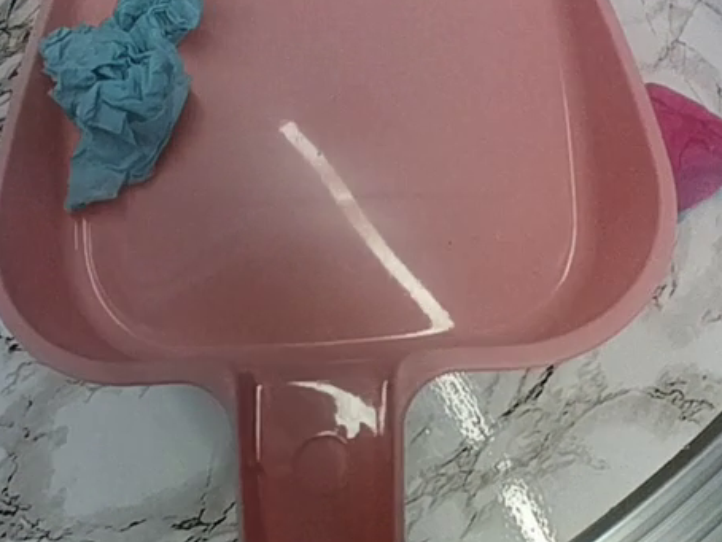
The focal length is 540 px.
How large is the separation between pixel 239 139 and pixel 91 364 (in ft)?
0.21

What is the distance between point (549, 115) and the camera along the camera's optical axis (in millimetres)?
121

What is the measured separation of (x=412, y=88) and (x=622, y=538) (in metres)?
0.22

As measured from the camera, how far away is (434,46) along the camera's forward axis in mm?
126

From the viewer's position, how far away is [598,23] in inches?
4.32

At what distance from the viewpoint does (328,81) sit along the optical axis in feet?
0.41

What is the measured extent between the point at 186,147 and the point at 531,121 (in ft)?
0.27

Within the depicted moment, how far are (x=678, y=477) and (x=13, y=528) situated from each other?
32.6 centimetres

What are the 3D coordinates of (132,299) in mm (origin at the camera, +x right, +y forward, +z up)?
(-52, 115, -6)

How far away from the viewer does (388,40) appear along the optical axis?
12.7 centimetres

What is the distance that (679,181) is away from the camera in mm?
195

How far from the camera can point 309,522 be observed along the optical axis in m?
0.08

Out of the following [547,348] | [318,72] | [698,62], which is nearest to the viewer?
[547,348]

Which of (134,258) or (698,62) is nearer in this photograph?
(134,258)

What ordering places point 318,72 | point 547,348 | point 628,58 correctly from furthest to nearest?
point 318,72 → point 628,58 → point 547,348

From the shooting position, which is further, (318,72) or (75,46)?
(318,72)

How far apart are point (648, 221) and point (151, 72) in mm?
108

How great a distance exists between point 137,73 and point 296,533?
0.10m

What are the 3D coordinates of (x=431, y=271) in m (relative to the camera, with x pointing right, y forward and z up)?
(0.015, 0.115, 0.000)

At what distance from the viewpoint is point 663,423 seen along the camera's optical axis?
8.57 inches

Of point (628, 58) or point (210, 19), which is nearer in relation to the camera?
point (628, 58)

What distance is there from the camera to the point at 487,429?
21.4cm

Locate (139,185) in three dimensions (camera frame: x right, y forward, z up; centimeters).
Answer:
(-5.2, 12.0, 2.1)
